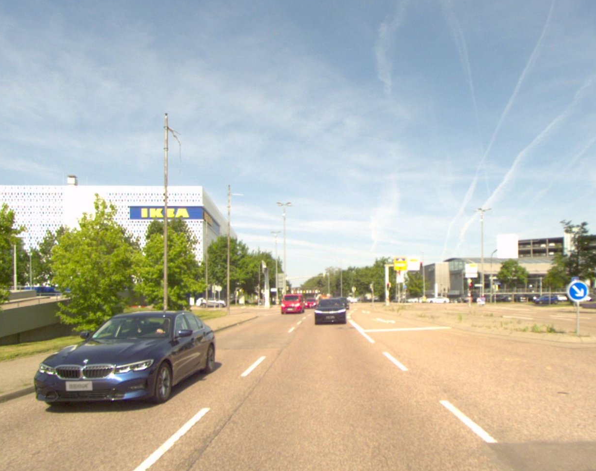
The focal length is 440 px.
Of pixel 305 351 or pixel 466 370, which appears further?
pixel 305 351

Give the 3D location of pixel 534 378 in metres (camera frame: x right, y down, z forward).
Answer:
(4.93, 2.93, 8.54)

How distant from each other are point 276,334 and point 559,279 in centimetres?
5219

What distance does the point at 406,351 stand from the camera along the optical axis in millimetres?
13662

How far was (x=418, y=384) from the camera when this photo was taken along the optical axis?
27.2ft

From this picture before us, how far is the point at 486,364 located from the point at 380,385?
12.1 feet

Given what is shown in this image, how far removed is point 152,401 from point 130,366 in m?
0.61

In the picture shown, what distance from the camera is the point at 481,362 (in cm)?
1076

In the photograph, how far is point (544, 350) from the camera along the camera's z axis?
42.0 feet

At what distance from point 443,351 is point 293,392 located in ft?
23.5

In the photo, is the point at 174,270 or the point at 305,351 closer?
the point at 305,351

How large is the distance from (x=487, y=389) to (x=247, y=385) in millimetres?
4627

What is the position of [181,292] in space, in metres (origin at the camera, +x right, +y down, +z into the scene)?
(-9.87, 5.11, 38.97)

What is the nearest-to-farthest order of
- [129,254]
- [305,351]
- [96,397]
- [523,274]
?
[96,397]
[305,351]
[129,254]
[523,274]

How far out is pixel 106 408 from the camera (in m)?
6.14

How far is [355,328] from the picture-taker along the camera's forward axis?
25.8 m

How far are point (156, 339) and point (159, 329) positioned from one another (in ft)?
3.04

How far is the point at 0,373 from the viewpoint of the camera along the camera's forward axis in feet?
33.7

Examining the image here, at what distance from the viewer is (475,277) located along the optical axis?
6146 cm

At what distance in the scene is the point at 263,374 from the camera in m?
10.1

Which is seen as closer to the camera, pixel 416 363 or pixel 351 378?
pixel 351 378

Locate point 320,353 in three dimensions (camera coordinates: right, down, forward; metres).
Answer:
(0.75, 3.65, 13.27)

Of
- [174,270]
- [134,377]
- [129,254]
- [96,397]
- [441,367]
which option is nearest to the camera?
[96,397]
